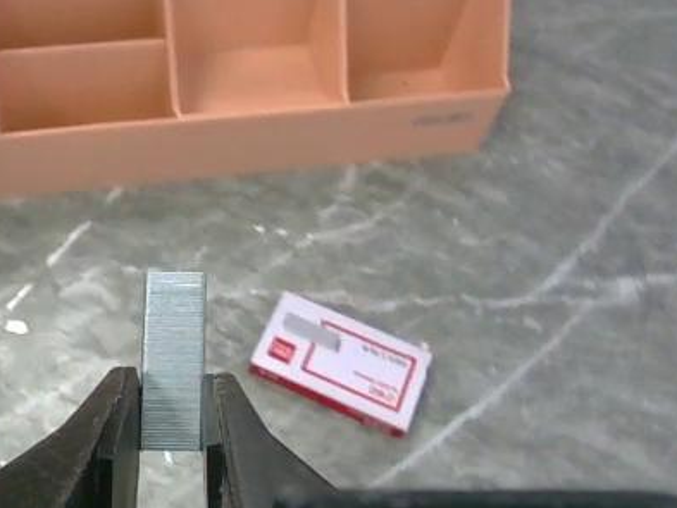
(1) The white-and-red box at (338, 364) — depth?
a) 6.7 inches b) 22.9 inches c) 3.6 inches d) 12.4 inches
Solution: d
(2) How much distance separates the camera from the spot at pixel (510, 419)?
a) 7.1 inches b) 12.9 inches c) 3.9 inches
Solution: b
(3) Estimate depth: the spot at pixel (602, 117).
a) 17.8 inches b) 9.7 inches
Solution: a
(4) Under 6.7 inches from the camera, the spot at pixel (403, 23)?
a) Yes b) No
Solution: b
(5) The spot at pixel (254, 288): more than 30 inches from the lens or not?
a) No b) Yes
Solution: a
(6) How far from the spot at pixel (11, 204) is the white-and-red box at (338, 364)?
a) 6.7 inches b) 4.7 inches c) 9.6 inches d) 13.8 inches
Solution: a
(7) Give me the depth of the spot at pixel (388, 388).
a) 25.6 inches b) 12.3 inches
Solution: b
